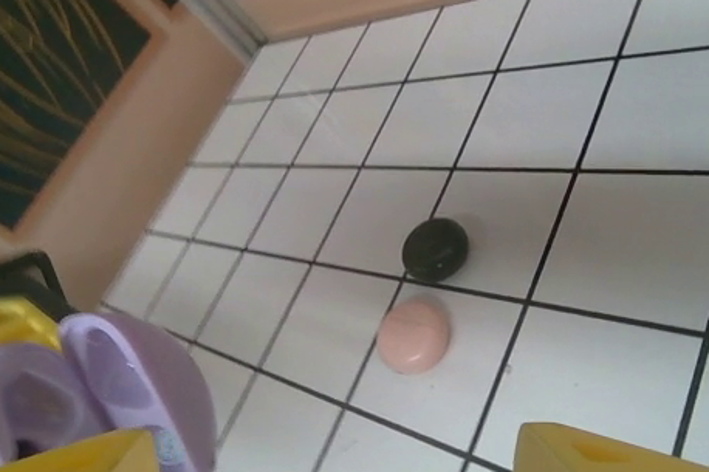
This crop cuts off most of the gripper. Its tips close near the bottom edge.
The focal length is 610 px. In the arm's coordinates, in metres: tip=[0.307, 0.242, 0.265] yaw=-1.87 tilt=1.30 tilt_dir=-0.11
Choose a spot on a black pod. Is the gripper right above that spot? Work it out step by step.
Black pod: at (434, 249)
Spot straight below the gripper: below the picture
Gap right in the picture ~ -0.068 m
Gap up in the picture ~ 0.248 m
Picture right, in the arm's axes = (cos(yaw), sin(yaw)) = (cos(-1.87), sin(-1.87)) = (-0.295, -0.956)
Picture up, in the arm's axes = (-sin(yaw), cos(yaw)) = (0.956, -0.295)
Move = gap right * picture right + gap up * picture up = -0.068 * (-0.295, -0.956) + 0.248 * (0.956, -0.295) = (0.257, -0.008) m
New position = tip + move = (0.307, 0.242) + (0.257, -0.008) = (0.564, 0.234) m
Distance to move = sqrt(0.257**2 + (-0.008)**2) = 0.257 m
Lined up (within 0.02 m)? 0.257 >= 0.02, so no
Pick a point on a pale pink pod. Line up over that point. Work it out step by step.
Pale pink pod: at (415, 336)
Spot straight below the gripper: below the picture
Gap right in the picture ~ -0.092 m
Gap up in the picture ~ 0.187 m
Picture right, in the arm's axes = (cos(yaw), sin(yaw)) = (cos(-1.87), sin(-1.87)) = (-0.295, -0.956)
Picture up, in the arm's axes = (-sin(yaw), cos(yaw)) = (0.956, -0.295)
Move = gap right * picture right + gap up * picture up = -0.092 * (-0.295, -0.956) + 0.187 * (0.956, -0.295) = (0.206, 0.033) m
New position = tip + move = (0.307, 0.242) + (0.206, 0.033) = (0.513, 0.275) m
Distance to move = sqrt(0.206**2 + 0.033**2) = 0.209 m
Lined up before moving (within 0.02 m)? 0.209 >= 0.02, so no
